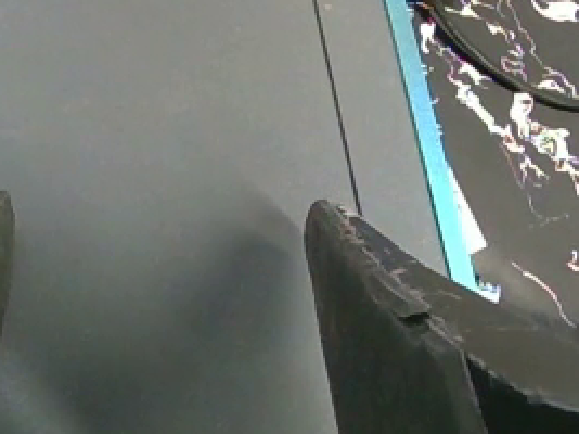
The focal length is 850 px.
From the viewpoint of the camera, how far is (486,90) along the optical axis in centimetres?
56.4

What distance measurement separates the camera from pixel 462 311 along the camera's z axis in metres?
0.098

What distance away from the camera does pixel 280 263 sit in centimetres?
16.2

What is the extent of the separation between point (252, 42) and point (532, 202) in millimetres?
421

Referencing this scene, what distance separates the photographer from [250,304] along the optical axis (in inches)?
6.25

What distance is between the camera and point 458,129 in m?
0.553

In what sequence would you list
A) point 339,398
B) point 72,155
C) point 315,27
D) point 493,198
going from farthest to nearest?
point 493,198 > point 315,27 > point 72,155 > point 339,398

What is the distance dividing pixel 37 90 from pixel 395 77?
0.073 m

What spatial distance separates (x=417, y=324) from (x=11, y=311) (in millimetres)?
81

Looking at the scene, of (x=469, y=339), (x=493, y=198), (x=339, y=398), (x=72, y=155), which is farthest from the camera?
(x=493, y=198)

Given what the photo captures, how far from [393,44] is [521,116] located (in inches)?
16.12

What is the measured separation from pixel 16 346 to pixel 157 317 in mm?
25

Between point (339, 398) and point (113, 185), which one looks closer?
point (339, 398)

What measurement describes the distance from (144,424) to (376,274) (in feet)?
0.196

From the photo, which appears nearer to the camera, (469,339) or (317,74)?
(469,339)

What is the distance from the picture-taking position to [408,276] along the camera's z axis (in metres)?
0.109

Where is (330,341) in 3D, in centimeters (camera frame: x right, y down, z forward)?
(0.6, 2.0, 14.2)

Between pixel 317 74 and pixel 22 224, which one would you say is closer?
pixel 22 224

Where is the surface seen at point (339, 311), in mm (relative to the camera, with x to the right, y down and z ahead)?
(7, 14, 133)

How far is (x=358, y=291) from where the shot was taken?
0.119 meters

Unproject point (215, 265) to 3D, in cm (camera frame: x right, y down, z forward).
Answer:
(-1.4, 0.9, 15.9)

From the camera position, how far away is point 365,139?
173mm

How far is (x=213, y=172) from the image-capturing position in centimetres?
16.3
